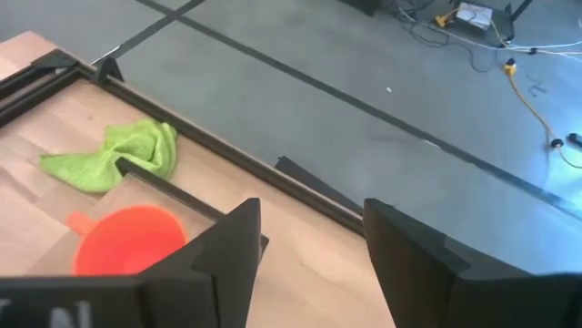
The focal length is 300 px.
<question>Give me the fingertip distance to the handle.</question>
<answer>25.3cm</answer>
